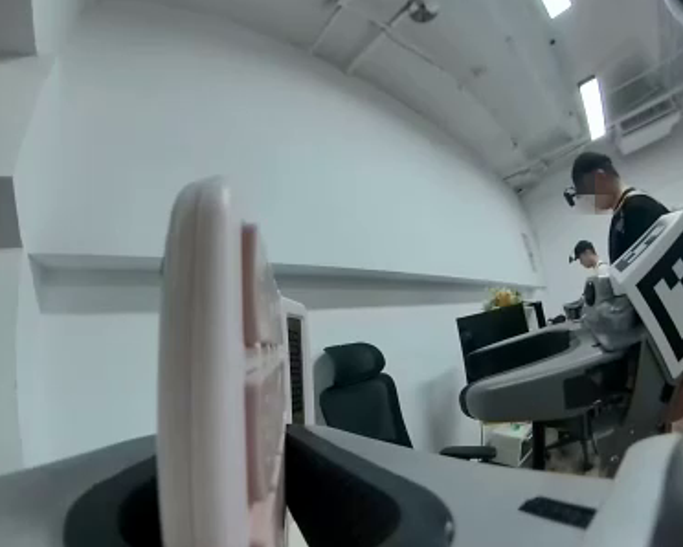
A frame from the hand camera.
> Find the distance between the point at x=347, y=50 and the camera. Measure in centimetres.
195.2 centimetres
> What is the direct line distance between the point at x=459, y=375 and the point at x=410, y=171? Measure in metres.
1.491 metres
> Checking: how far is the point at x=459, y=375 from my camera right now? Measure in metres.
1.970 metres
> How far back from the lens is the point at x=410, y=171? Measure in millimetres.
2053 millimetres
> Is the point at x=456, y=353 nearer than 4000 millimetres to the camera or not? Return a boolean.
true
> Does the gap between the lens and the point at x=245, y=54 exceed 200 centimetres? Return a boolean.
false
